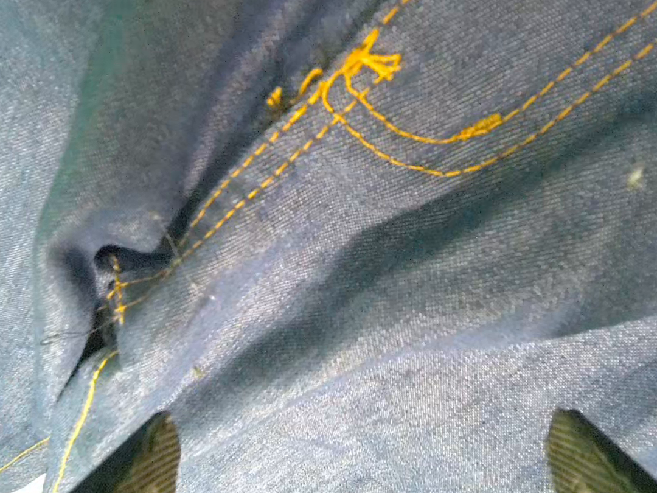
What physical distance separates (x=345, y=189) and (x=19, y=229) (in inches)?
5.02

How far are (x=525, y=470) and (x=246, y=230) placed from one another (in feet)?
0.420

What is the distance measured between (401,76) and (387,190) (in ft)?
0.092

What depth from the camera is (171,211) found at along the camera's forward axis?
125mm

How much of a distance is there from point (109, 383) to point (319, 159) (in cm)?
9.8

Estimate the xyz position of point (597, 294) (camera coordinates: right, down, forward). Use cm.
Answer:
(6.3, 1.0, 9.3)

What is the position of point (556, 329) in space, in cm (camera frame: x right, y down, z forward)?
(5.7, 1.9, 10.0)

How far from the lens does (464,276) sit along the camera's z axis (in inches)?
3.85

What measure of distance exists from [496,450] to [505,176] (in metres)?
0.103

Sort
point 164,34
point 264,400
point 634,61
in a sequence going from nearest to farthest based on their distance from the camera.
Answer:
1. point 634,61
2. point 164,34
3. point 264,400

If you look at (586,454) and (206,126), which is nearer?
(586,454)

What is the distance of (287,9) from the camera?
0.304ft

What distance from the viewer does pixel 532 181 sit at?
0.088 meters

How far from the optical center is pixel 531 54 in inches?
3.25

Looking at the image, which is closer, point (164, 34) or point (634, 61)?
point (634, 61)

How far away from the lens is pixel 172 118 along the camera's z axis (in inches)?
4.59

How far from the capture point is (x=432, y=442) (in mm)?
158

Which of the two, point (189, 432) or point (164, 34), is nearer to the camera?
point (164, 34)

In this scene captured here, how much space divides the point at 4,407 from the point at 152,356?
0.530 feet

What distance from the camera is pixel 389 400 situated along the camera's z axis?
153mm

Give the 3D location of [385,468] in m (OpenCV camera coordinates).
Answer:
(0.024, 0.082, 0.174)

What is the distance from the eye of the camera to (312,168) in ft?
0.359

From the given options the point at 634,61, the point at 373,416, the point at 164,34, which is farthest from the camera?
the point at 373,416
